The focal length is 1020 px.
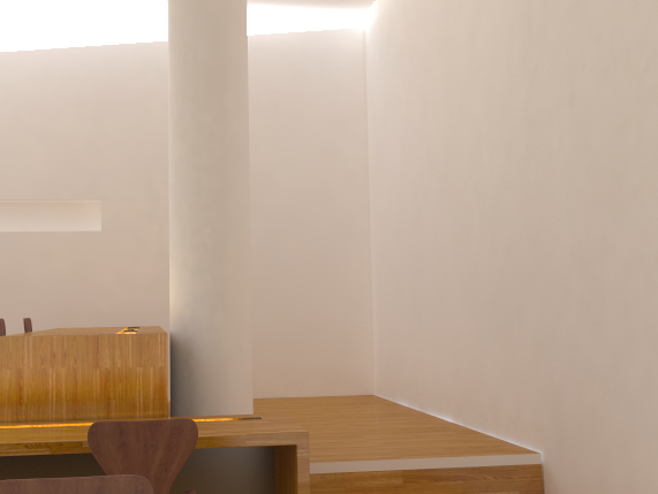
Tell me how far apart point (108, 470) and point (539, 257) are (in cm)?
234

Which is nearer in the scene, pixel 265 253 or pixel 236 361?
pixel 236 361

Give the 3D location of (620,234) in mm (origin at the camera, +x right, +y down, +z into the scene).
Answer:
(1158, -52, 4101)

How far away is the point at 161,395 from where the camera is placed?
467cm

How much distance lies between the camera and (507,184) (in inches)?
211

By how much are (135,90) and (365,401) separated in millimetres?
3147

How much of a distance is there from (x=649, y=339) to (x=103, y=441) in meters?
2.05

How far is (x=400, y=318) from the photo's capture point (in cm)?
765

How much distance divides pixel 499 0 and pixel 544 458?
7.79 feet

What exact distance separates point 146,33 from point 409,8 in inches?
97.3

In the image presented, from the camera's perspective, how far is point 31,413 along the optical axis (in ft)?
15.0

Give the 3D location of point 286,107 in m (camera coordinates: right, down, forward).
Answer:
(-0.36, -1.18, 8.58)

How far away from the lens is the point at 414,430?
599cm

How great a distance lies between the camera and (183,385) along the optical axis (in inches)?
203

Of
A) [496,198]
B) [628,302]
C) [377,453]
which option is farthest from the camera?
[496,198]

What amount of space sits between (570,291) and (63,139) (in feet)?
16.4

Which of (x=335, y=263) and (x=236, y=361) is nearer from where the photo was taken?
(x=236, y=361)

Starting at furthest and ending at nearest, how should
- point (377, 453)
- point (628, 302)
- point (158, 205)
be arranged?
1. point (158, 205)
2. point (377, 453)
3. point (628, 302)

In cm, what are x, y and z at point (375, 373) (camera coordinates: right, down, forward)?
(38, 105, 853)

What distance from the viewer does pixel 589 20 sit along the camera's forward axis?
171 inches

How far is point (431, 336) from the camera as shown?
683 cm

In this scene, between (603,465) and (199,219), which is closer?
(603,465)

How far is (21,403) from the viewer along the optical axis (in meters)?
4.56
